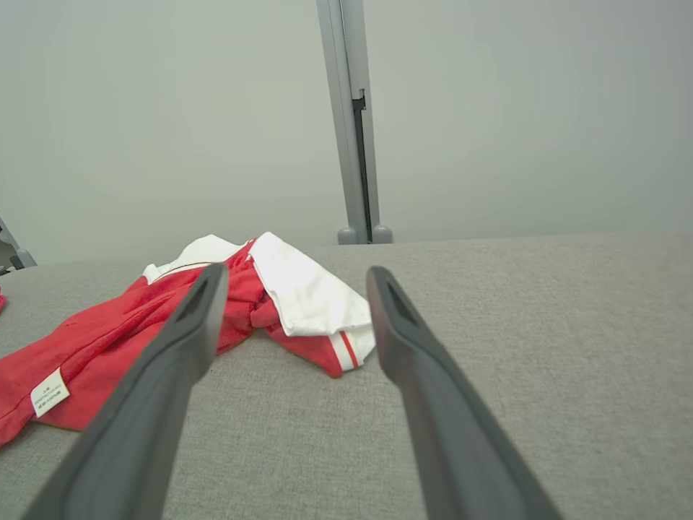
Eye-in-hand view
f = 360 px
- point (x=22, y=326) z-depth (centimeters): 36.4
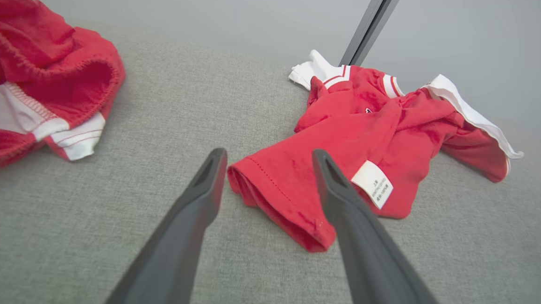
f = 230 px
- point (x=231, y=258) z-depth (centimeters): 15.8
